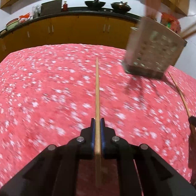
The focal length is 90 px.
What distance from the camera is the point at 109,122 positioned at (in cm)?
13.4

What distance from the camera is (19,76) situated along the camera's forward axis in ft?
0.559

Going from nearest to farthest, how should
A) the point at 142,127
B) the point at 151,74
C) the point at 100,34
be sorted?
the point at 142,127
the point at 151,74
the point at 100,34

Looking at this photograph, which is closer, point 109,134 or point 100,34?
point 109,134

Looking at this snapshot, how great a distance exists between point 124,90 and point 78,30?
1235 millimetres

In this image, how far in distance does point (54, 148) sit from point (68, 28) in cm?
135.0

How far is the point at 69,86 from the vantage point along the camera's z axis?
0.546ft

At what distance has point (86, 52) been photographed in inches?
9.85

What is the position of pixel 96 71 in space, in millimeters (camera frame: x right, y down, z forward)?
(-4, -57, 190)

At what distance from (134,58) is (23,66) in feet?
0.985

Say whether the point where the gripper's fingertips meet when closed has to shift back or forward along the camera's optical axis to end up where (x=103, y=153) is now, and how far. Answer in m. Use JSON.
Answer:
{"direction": "back", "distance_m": 0.063}

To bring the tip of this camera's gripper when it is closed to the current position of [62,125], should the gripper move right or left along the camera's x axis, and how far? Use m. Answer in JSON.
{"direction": "left", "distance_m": 0.050}

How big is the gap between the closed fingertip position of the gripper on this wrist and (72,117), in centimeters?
3.7

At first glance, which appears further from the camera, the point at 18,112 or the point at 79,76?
the point at 79,76

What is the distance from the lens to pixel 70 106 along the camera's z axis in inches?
5.62

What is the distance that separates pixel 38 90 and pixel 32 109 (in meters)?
0.041

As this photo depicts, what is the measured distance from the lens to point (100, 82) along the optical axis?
182 mm

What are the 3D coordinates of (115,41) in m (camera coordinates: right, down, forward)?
(0.247, -0.815, 1.129)

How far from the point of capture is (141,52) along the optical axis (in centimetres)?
16.7

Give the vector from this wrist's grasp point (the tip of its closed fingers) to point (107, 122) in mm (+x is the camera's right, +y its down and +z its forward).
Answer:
(14, 0, 4)

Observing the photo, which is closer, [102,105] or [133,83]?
[102,105]

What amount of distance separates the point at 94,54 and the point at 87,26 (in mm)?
1073

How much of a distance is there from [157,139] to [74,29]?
1.353 m

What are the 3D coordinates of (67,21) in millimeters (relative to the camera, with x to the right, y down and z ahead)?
(-393, -988, 844)

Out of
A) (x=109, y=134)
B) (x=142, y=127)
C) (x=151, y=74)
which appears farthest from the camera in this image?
(x=151, y=74)

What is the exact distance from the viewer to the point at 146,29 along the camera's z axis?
11.7 cm

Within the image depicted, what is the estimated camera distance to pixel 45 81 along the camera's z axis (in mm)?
168
